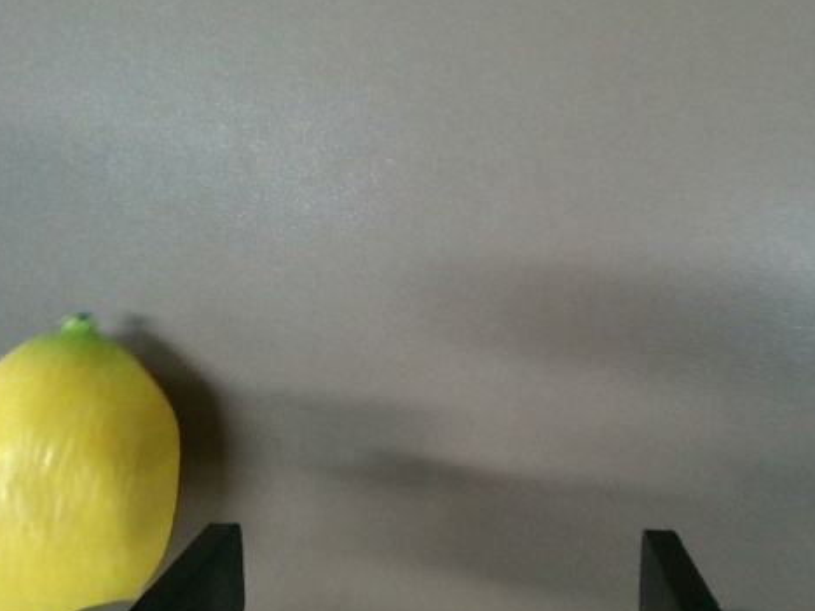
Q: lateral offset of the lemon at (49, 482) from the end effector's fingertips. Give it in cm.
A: 10.2 centimeters to the left
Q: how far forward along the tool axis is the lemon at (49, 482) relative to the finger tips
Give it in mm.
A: 10 millimeters
